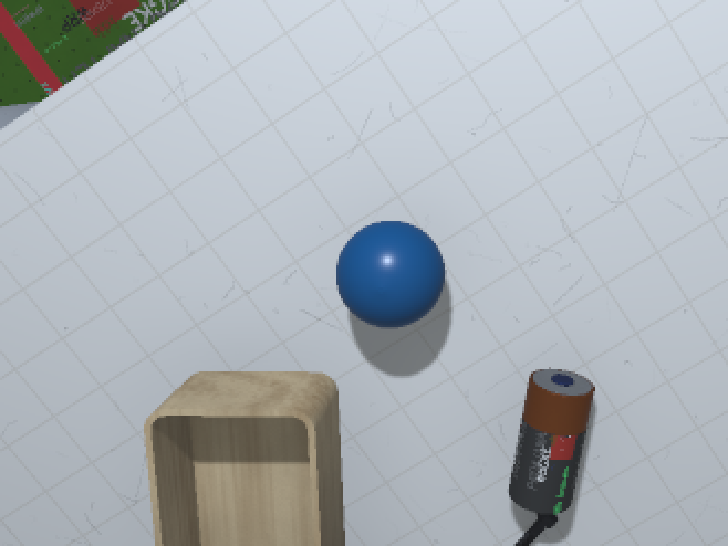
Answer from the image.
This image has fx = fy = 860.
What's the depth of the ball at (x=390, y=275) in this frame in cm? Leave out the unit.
30.3
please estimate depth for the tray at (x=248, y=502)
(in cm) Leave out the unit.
38.0
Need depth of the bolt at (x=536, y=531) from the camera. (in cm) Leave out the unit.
35.5
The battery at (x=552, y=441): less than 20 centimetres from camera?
Nope.
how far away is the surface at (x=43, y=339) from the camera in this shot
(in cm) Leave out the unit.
38.1
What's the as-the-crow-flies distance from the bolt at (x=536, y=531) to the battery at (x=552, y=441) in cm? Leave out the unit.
5.5
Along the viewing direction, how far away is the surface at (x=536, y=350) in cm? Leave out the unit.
34.0
